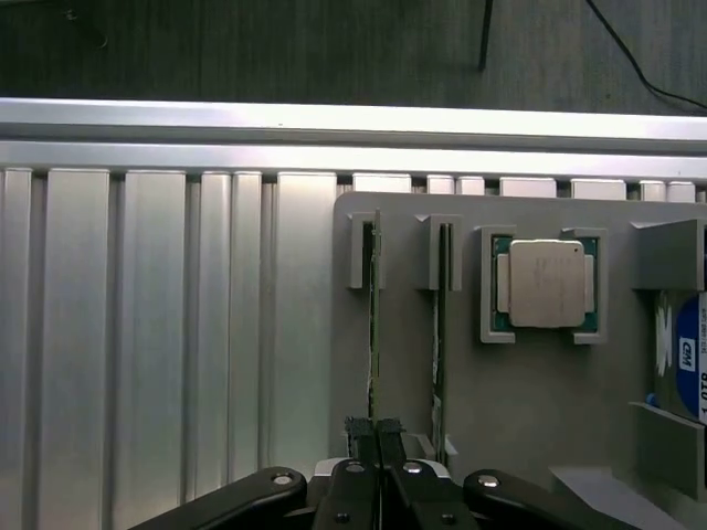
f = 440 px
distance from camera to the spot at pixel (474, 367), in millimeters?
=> 221 mm
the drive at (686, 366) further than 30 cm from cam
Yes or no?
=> No
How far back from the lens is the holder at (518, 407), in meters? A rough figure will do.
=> 0.22 m
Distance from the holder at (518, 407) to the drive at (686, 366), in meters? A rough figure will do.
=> 0.08 m
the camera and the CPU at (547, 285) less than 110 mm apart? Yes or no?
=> No
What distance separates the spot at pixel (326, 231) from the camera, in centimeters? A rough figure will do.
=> 23 cm
